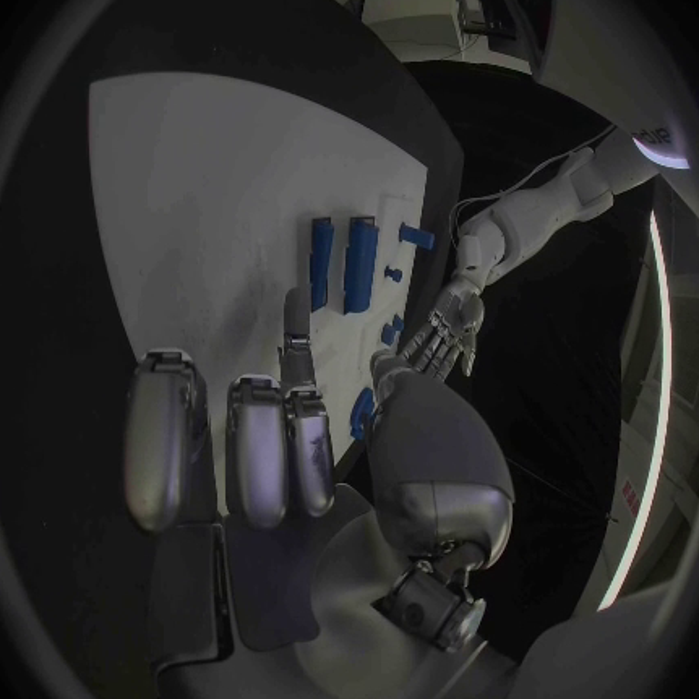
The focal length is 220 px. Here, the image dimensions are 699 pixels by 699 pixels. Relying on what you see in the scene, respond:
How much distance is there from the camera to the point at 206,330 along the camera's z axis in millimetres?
106

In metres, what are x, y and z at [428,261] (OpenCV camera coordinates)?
(0.179, -0.157, 0.458)

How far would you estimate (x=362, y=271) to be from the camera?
0.174 m

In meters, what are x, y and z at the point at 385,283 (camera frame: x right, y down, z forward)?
(0.046, -0.069, 0.275)

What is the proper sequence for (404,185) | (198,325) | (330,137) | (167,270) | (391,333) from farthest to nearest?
(391,333) > (404,185) > (330,137) > (198,325) > (167,270)

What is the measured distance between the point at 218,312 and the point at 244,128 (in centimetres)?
8.3

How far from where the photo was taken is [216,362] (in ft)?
0.386

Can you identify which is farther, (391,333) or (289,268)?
(391,333)

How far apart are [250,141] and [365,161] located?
11.8 centimetres

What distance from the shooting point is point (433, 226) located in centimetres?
41.4

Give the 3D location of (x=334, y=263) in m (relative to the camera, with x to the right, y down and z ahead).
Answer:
(-0.011, -0.054, 0.166)

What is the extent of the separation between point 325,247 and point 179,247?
9.2 cm

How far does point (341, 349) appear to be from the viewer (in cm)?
24.3

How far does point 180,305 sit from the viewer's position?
89mm

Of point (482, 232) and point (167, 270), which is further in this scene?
point (482, 232)

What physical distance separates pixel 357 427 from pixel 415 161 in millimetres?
336

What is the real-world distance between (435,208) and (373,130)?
0.278m

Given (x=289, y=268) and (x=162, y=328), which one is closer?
(x=162, y=328)

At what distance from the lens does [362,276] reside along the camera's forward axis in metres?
0.176

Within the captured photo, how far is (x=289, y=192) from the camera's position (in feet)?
0.403

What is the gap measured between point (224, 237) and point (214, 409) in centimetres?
8.8

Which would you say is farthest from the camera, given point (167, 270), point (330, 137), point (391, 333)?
point (391, 333)

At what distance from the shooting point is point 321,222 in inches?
5.45
